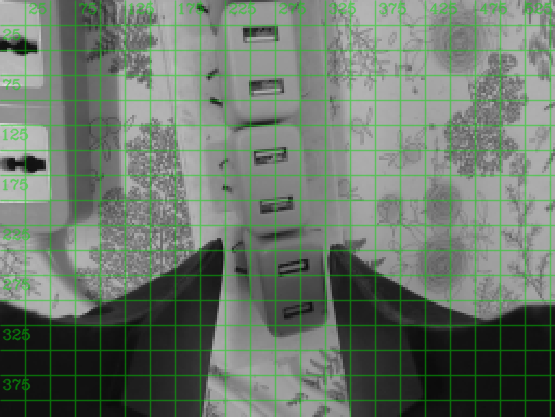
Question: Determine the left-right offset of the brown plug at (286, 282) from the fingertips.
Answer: right: 0.5 cm

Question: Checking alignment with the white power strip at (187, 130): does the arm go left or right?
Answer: left

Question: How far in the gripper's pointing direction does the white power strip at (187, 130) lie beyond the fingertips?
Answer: 4.9 cm

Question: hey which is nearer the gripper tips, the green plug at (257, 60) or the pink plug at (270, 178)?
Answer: the pink plug

